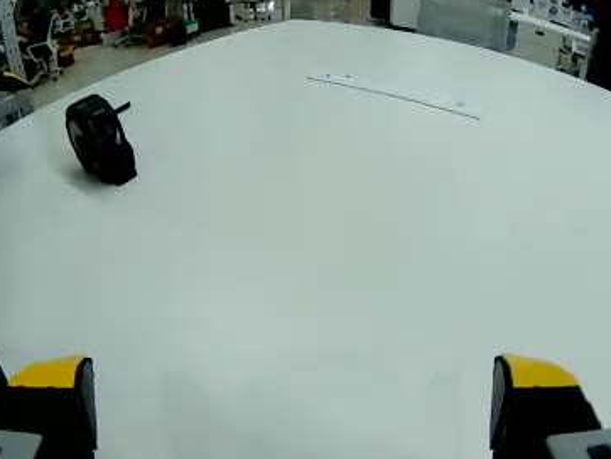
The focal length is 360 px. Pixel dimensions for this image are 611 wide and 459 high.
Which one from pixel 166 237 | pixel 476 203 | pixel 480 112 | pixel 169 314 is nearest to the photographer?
pixel 169 314

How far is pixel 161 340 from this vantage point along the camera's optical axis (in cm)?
20.8

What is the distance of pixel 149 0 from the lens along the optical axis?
374.2cm

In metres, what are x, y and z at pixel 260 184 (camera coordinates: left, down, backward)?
(0.042, -0.042, -0.335)

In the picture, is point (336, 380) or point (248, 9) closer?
point (336, 380)

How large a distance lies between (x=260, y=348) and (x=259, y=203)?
0.471ft

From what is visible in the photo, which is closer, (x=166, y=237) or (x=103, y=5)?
(x=166, y=237)

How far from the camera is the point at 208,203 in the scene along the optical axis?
0.315 m

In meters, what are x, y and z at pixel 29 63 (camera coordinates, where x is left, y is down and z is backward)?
(3.425, -1.964, -3.073)

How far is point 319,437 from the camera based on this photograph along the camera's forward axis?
0.165m

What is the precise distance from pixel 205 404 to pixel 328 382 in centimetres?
7.0

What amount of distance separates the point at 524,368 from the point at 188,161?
0.363 meters

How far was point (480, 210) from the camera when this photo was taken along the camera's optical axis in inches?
12.03

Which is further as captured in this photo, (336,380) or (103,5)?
(103,5)

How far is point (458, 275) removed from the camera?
0.248 metres

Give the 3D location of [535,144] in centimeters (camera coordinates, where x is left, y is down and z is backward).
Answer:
(-32.0, -11.0, -41.0)

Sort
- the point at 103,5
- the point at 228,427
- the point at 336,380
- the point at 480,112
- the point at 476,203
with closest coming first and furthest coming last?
the point at 228,427
the point at 336,380
the point at 476,203
the point at 480,112
the point at 103,5

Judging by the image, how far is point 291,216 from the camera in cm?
30.0

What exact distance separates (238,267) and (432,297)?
0.459 feet

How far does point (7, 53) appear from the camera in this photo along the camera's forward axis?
27.43 inches

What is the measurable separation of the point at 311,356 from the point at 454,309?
102mm

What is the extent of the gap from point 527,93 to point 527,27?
2.427 m

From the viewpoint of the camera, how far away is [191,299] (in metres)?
0.235
